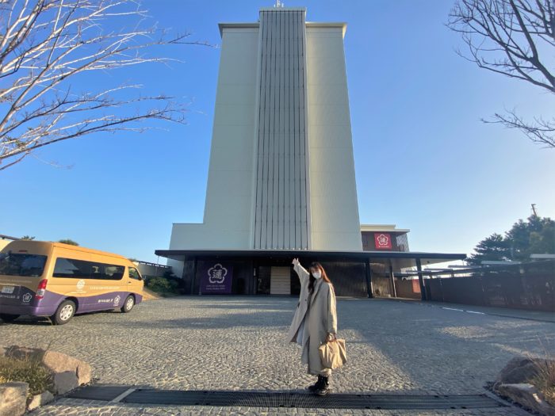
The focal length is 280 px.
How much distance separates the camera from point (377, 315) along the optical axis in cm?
1088

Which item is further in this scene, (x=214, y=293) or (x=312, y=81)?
(x=312, y=81)

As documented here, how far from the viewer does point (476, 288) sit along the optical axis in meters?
16.2

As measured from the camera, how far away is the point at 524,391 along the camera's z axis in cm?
322

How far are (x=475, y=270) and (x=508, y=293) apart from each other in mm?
1984

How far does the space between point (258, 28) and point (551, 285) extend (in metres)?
32.6

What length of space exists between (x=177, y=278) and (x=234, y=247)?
6126 mm

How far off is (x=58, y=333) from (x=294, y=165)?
20826 millimetres

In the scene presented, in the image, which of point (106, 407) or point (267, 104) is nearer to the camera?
point (106, 407)

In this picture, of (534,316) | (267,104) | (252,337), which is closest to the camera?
(252,337)

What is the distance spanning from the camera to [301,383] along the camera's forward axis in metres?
3.83

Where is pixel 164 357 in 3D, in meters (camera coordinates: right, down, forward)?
(-1.99, 2.64, 4.91)

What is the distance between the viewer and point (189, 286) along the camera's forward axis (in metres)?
22.9

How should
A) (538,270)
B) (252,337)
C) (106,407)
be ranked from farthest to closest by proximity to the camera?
(538,270) → (252,337) → (106,407)

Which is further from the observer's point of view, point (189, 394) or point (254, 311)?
point (254, 311)

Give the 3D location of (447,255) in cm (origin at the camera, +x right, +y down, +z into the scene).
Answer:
(1241, 347, 2031)

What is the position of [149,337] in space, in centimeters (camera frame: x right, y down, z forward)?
(-298, 301, 648)

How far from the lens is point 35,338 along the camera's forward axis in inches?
234

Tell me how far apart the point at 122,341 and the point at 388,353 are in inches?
217

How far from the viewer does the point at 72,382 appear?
3.53 meters

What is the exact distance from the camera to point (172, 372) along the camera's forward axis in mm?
4203

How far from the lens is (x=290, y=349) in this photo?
5633 mm

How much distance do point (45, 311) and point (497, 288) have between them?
19360 mm
